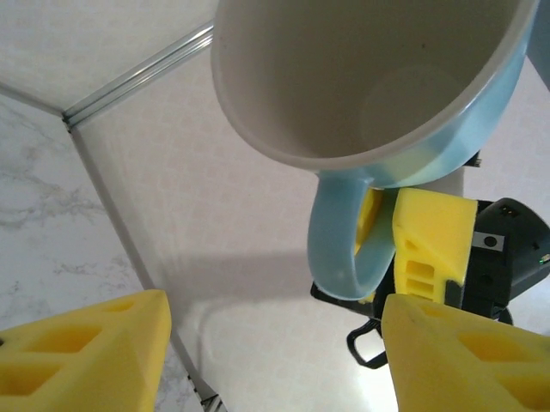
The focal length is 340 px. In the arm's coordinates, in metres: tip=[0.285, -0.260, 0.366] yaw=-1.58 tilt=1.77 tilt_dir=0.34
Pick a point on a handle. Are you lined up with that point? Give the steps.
Handle: pixel (346, 276)
Where the gripper would land if lowered straight down: (277, 309)
Gap right in the image ≈ 0.001 m
Gap up in the image ≈ -0.001 m
Image right, in the arm's axes = (cos(yaw), sin(yaw)) = (cos(-1.58), sin(-1.58)) = (-0.009, -1.000)
Image up, in the arm's axes = (-sin(yaw), cos(yaw)) = (1.000, -0.009)
Move = gap right * image right + gap up * image up = 0.001 * (-0.009, -1.000) + (-0.001) * (1.000, -0.009) = (-0.001, -0.001) m
New position = tip + move = (0.285, -0.260) + (-0.001, -0.001) = (0.284, -0.261) m
Distance to move = sqrt((-0.001)^2 + (-0.001)^2) = 0.001 m
Lined up (within 0.02 m)? 0.001 < 0.02, so yes
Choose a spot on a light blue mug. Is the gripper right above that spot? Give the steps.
Light blue mug: pixel (363, 93)
Where the gripper would land if lowered straight down: (277, 309)
Gap right in the image ≈ -0.043 m (as if seen from straight overhead; perspective puts the point's pixel right of the landing spot)
Gap up in the image ≈ 0.059 m
Image right, in the arm's axes = (cos(yaw), sin(yaw)) = (cos(-1.58), sin(-1.58)) = (-0.009, -1.000)
Image up, in the arm's axes = (-sin(yaw), cos(yaw)) = (1.000, -0.009)
Move = gap right * image right + gap up * image up = -0.043 * (-0.009, -1.000) + 0.059 * (1.000, -0.009) = (0.059, 0.042) m
New position = tip + move = (0.285, -0.260) + (0.059, 0.042) = (0.344, -0.218) m
Distance to move = sqrt(0.059^2 + 0.042^2) = 0.072 m
Lined up (within 0.02 m)? 0.072 >= 0.02, so no
